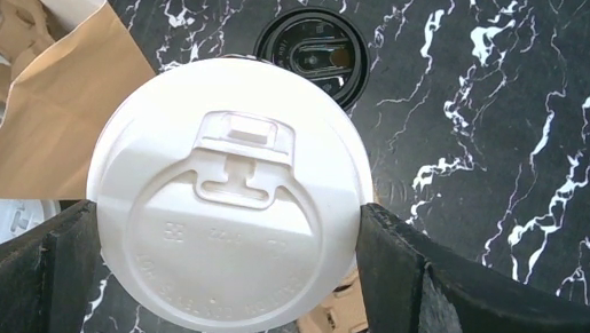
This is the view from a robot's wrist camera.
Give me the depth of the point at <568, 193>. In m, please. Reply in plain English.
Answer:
The range from the camera to the point at <568, 193> is 0.514 m.
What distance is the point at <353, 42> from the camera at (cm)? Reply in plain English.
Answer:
Looking through the camera, the point at <353, 42> is about 36.3 cm away.
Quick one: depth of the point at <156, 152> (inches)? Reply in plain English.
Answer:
The camera is separated from the point at <156, 152> by 5.5 in.
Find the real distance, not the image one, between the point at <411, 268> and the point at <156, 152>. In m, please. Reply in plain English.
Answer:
The straight-line distance between the point at <411, 268> and the point at <156, 152> is 0.077 m.
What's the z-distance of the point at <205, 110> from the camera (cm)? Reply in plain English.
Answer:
The point at <205, 110> lies at roughly 13.8 cm from the camera.
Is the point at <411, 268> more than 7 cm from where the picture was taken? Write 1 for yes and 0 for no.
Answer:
1
